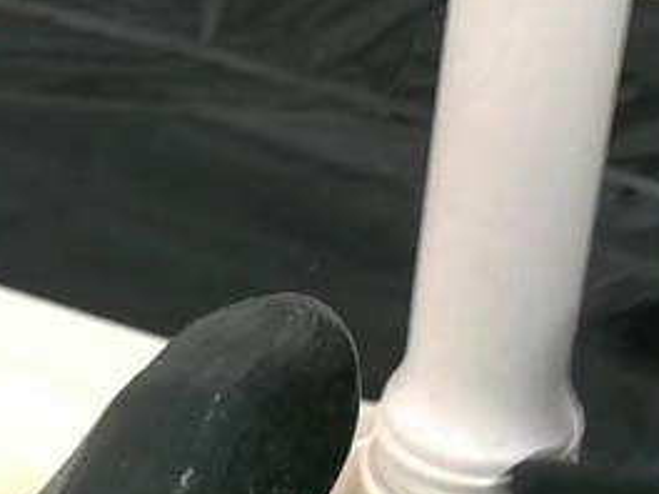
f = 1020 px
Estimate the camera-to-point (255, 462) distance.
~0.074 metres

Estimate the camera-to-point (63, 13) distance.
~0.668 metres

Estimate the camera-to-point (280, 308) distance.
~0.095 metres

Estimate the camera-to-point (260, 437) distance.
~0.076 metres

